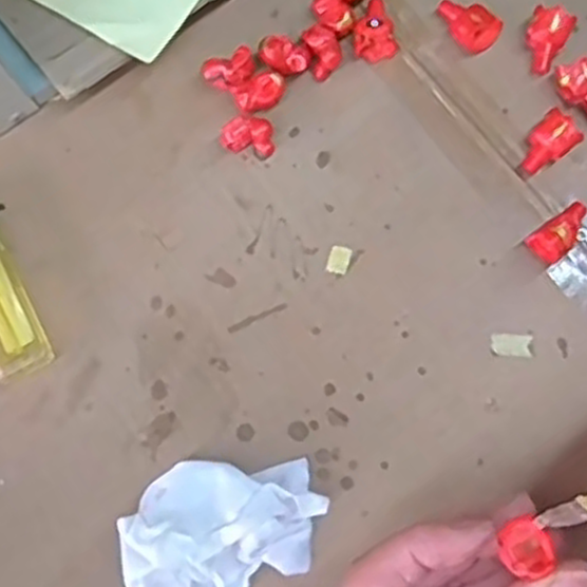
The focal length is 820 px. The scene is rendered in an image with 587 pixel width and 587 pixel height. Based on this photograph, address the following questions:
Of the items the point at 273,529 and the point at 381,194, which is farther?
the point at 381,194

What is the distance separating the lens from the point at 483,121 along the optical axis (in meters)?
0.33

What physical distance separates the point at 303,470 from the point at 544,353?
0.10 metres

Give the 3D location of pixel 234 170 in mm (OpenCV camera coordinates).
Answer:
(-24, -50, 332)

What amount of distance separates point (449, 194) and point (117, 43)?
145 millimetres

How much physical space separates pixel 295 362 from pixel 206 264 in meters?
0.05

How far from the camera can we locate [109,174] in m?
0.33

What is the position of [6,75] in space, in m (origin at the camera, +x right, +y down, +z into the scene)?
(-0.115, -0.088, 0.329)

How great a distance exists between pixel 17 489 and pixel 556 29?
27.5cm

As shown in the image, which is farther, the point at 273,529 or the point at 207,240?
the point at 207,240

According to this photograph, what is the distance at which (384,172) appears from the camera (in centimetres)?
32.9

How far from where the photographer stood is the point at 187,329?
0.32m

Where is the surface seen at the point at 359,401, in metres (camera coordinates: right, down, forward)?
(0.025, 0.041, 0.314)

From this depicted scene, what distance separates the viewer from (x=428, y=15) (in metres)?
0.34

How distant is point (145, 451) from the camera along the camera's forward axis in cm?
31.4

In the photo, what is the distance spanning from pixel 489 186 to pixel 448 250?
31 millimetres

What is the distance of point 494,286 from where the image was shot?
318 mm

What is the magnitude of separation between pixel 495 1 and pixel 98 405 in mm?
231

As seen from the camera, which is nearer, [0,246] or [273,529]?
[273,529]

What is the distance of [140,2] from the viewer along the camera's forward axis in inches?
12.86

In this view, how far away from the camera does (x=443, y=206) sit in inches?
12.79
